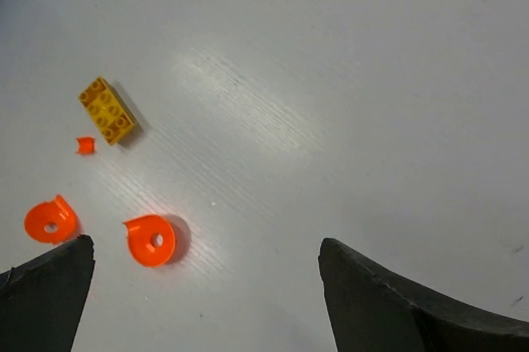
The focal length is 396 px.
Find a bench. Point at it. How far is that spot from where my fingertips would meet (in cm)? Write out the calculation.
Where the fingertips would meet: pixel (204, 246), depth ≈ 14.9 cm
Bench: pixel (107, 110), depth ≈ 37.1 cm
Ahead = object depth - fingertip depth = 37.1 - 14.9 = 22.2 cm
Right of the fingertips ≈ -9.9 cm
Down from the fingertips ≈ -10.0 cm
Total distance = √(ahead² + right² + down²) = √(22.2² + (-9.9)² + (-10.0)²) = 26.3 cm
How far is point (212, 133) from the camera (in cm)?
35.9
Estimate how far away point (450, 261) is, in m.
0.29
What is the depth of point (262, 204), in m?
0.34
